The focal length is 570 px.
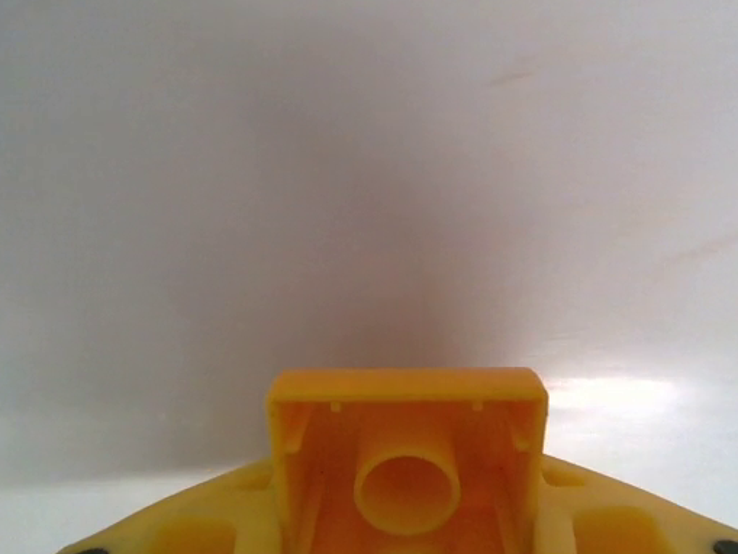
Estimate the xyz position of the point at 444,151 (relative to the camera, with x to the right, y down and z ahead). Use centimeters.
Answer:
(1.2, -2.0, 9.2)

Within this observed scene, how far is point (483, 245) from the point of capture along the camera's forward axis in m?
0.097

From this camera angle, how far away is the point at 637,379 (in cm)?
10.7

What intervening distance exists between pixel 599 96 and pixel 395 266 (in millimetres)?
44

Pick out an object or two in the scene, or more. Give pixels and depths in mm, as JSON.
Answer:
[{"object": "yellow brick", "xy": [406, 469], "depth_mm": 70}]

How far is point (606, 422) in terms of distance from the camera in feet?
0.358

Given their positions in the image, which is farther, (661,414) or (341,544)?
(661,414)

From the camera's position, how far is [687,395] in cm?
10.9

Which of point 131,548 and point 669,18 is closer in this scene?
point 131,548

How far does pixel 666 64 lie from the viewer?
91mm

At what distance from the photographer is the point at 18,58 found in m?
0.084

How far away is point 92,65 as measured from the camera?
0.280 feet

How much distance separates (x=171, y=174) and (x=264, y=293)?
2.4cm

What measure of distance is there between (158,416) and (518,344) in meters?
0.065

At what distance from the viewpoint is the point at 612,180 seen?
9.6cm

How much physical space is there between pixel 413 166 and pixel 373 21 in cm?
2.3

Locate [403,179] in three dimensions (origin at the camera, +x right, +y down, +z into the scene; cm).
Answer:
(0.6, -1.6, 9.3)
